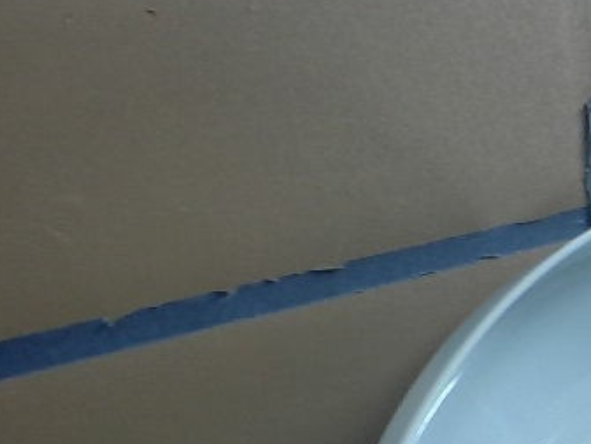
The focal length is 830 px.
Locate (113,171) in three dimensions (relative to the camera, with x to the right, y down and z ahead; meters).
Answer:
(-0.047, -0.013, 0.210)

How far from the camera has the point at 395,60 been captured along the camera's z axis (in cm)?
24.5

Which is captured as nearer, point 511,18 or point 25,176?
point 25,176

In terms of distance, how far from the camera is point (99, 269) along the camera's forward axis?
20.8 centimetres

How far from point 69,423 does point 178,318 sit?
0.126ft

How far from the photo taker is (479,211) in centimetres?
25.7

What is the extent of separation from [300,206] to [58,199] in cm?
6.6

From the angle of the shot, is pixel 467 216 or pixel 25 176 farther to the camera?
pixel 467 216

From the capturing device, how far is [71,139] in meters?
0.21

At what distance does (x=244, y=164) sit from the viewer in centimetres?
22.5

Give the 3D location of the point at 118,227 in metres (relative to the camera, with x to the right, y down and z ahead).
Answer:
(-0.045, 0.001, 0.211)

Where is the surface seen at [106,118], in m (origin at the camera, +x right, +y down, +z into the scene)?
(-0.048, -0.026, 0.210)

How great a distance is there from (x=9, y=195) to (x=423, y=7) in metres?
0.13

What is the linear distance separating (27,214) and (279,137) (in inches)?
2.80

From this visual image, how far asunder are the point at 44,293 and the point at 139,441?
46mm

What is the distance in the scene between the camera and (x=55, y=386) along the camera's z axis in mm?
203

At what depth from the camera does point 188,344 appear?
21.8 cm

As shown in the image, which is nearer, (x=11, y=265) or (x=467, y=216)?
(x=11, y=265)

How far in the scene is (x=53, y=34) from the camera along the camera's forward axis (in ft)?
0.67

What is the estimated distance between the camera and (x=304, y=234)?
0.23 m

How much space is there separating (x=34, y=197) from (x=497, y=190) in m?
0.14
